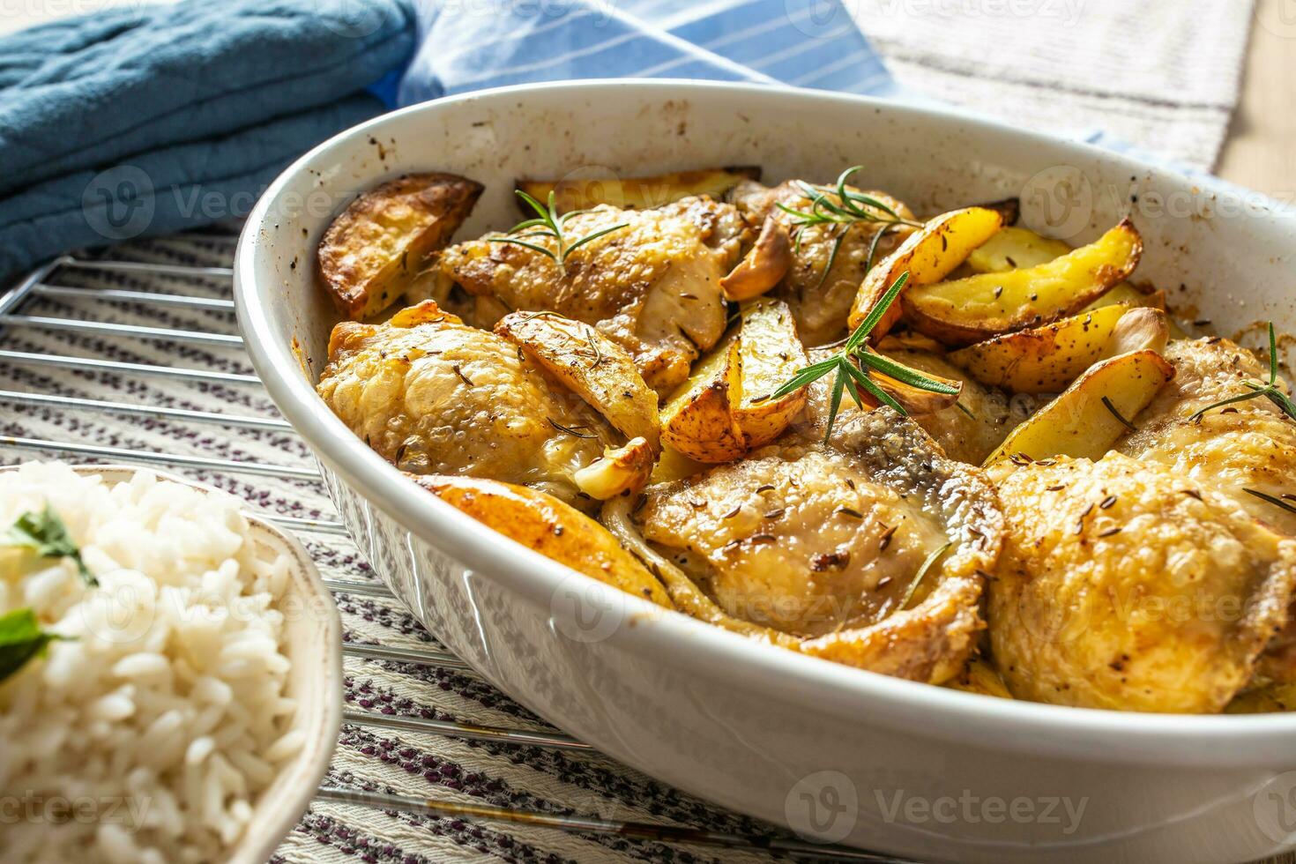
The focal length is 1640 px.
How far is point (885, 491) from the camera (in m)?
0.445
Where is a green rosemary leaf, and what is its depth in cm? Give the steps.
Pixel: (904, 373)
Endpoints: (855, 353), (956, 394)
Span in pixels = sqrt((956 - 855)^2 + (394 - 353)^2) = 109 px
True span: about 3.1 cm
Distance = focal length * true span / span in pixels = 1640 * 3.1 / 109 = 46.6 cm
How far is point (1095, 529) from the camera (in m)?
0.419
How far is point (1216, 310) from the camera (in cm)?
58.2
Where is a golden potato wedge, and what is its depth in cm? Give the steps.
Pixel: (548, 532)
Endpoints: (411, 474), (673, 604)
Span in pixels = sqrt((673 - 411)^2 + (604 - 474)^2) = 292 px
True span: about 7.5 cm
Distance = focal length * true span / span in pixels = 1640 * 7.5 / 292 = 42.1 cm
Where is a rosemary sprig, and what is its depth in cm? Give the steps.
Pixel: (865, 359)
Endpoints: (770, 398), (887, 358)
Span in pixels = sqrt((887 - 770)^2 + (398 - 358)^2) = 124 px
True span: about 3.5 cm
Distance = focal length * true span / span in pixels = 1640 * 3.5 / 124 = 46.3 cm
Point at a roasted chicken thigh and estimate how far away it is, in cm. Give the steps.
Pixel: (833, 544)
Endpoints: (604, 513), (993, 560)
Span in pixels = sqrt((993 - 604)^2 + (560 - 513)^2) = 392 px
True span: about 10.3 cm
Distance = focal length * true span / span in pixels = 1640 * 10.3 / 392 = 43.1 cm
